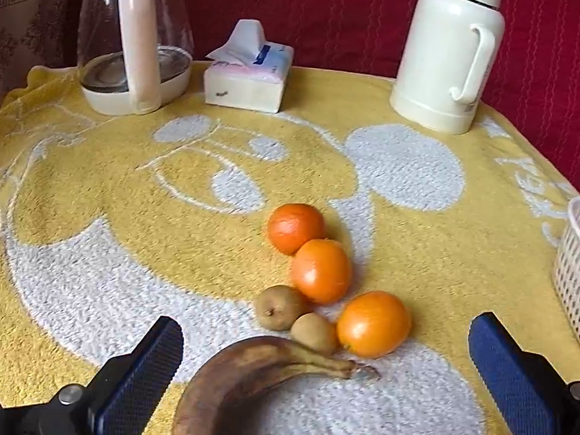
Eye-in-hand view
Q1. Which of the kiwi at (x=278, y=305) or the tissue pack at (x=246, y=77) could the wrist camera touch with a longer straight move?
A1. the tissue pack

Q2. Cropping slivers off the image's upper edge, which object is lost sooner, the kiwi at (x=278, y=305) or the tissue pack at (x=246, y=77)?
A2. the tissue pack

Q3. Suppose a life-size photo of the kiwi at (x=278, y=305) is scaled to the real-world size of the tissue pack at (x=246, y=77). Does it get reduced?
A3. no

